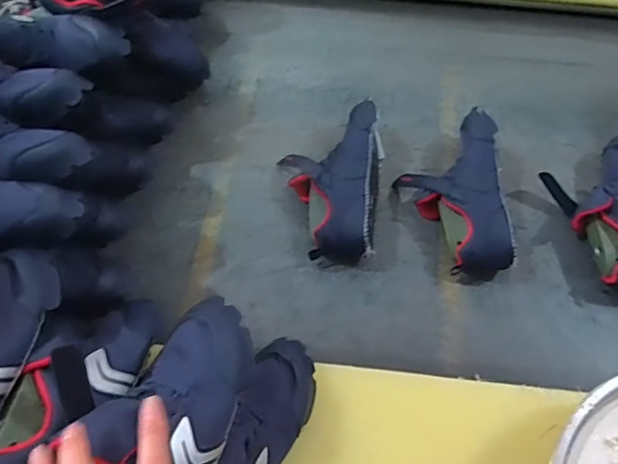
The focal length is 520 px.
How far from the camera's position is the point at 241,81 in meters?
0.947

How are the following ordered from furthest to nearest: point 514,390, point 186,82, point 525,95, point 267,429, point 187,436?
point 525,95 → point 186,82 → point 514,390 → point 267,429 → point 187,436

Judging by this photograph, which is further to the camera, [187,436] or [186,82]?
[186,82]

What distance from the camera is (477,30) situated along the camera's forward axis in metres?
1.032

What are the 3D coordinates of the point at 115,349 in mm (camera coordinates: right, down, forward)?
(-200, 122, 542)

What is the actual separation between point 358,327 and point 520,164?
0.417 metres

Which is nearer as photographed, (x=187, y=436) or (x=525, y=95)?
(x=187, y=436)

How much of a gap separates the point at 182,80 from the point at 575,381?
27.80 inches

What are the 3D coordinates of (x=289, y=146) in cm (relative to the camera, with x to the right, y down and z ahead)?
(-3.3, -14.2, 86.5)

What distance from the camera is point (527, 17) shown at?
1.049 m

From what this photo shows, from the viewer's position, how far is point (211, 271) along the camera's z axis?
75.1 centimetres

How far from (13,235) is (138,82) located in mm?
320

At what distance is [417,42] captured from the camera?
1012 mm

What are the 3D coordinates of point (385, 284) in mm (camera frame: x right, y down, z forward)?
(110, 76, 742)

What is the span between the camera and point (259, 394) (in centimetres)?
55.1

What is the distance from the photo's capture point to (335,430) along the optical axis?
1.921ft

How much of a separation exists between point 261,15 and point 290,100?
235 millimetres

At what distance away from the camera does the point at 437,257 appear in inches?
30.45

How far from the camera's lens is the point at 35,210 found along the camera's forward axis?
1.752ft

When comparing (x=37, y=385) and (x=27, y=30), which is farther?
(x=27, y=30)

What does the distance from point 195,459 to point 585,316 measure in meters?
0.573

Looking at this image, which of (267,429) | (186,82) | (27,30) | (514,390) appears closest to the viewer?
(267,429)

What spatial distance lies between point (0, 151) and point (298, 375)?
0.423 metres
